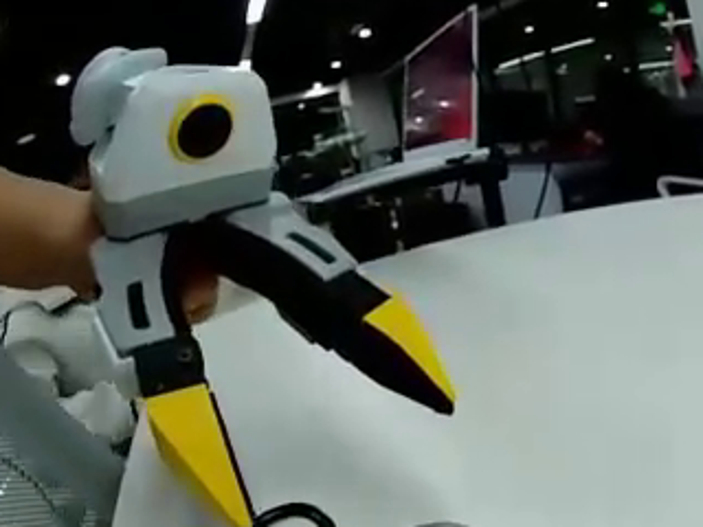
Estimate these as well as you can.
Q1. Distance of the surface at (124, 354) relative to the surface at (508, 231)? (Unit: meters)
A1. approx 0.575 meters

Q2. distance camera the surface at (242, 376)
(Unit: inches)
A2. Approximately 14.0 inches.

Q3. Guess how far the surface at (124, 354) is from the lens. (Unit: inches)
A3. Approximately 5.6 inches.

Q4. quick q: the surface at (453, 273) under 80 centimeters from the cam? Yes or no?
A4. Yes

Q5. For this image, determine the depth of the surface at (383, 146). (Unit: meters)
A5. Roughly 4.543 meters from the viewpoint.

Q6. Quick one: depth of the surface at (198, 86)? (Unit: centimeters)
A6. About 16.8 centimeters from the camera.

